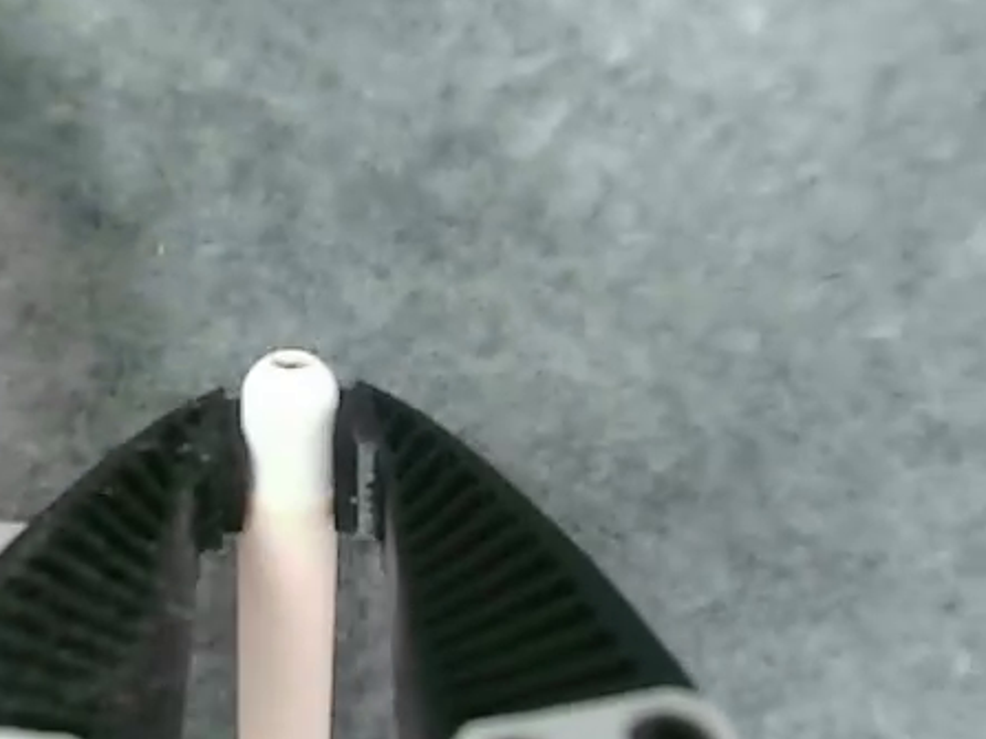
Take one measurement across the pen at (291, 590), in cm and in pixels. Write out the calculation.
Physical span ≈ 1.2 cm
Endpoints: (239, 590), (334, 590)
Span in the image = 334 - 239 = 95 px
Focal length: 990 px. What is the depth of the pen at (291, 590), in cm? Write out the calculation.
Depth = focal length × physical span / span in the image = 990 × 1.2 / 95 = 12.5 cm
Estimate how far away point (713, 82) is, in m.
0.12
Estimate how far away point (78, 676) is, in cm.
8.5
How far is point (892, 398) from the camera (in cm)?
12.8
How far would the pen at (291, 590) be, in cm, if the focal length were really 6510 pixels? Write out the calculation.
Depth = focal length × physical span / span in the image = 6510 × 1.2 / 95 = 82.2 cm
